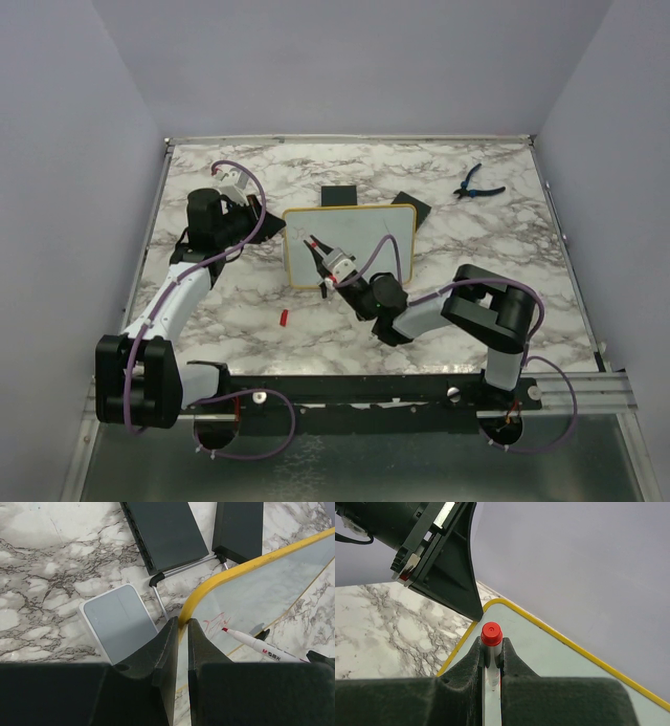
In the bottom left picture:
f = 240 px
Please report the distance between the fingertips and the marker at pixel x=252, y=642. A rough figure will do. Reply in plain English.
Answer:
Distance is 3 inches.
